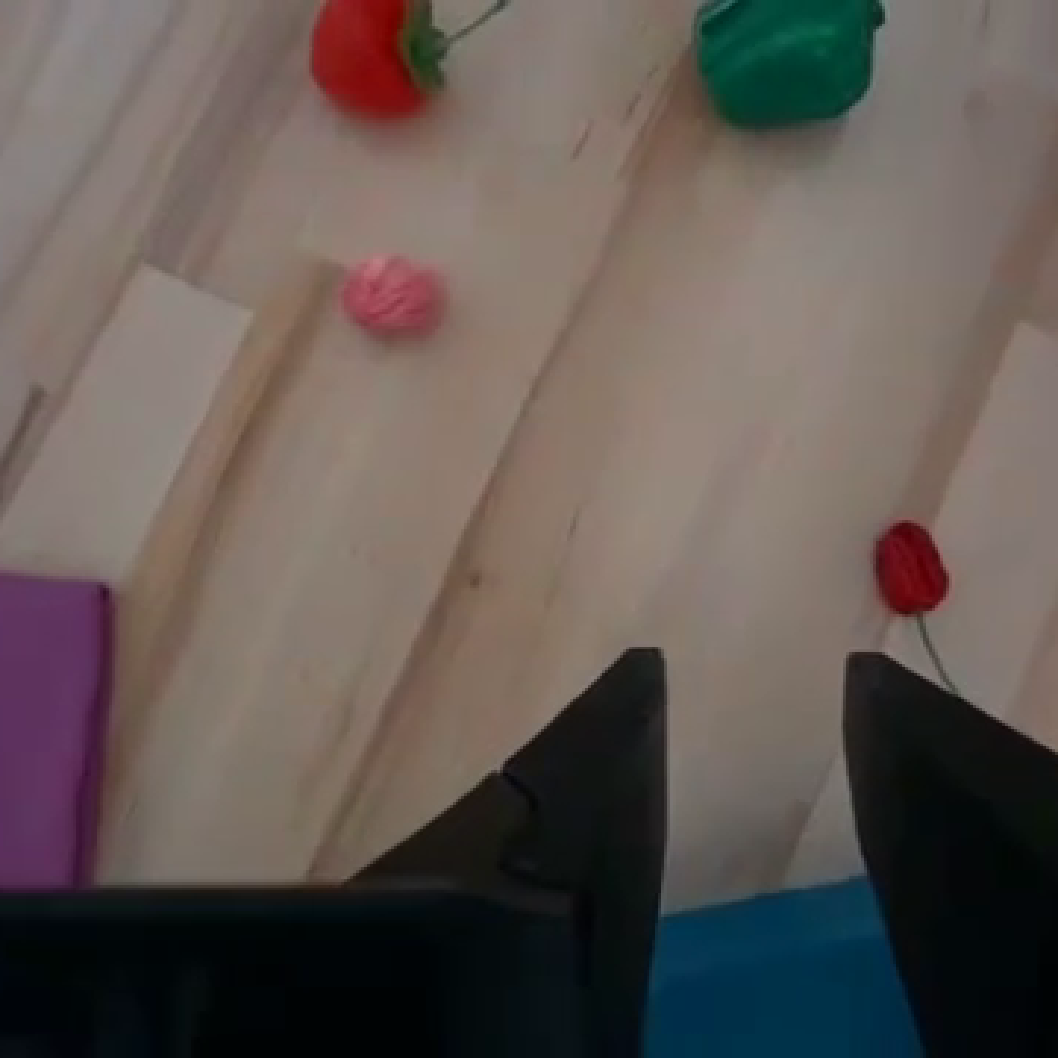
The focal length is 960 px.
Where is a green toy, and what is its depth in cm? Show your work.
Pixel: (783, 48)
Opposite edges: (700, 64), (871, 64)
Size in the image = 871 − 700 = 171 px
Physical size ≈ 5.4 cm
Depth = focal length × physical size / size in the image = 960 × 5.4 / 171 = 30.3 cm
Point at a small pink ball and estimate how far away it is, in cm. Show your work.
Pixel: (398, 289)
Opposite edges: (342, 296), (445, 296)
Size in the image = 445 − 342 = 103 px
Physical size ≈ 3.2 cm
Depth = focal length × physical size / size in the image = 960 × 3.2 / 103 = 29.8 cm
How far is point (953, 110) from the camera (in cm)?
33.1
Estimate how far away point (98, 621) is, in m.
0.294
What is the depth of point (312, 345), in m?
0.311
